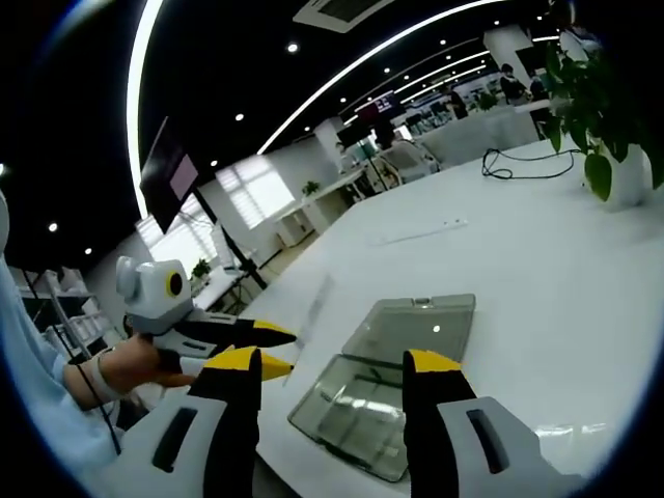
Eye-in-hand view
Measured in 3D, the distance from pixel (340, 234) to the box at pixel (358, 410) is 76.5 centimeters.
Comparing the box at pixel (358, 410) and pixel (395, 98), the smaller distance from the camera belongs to the box at pixel (358, 410).
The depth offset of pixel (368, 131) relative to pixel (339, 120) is -223.0 centimeters.
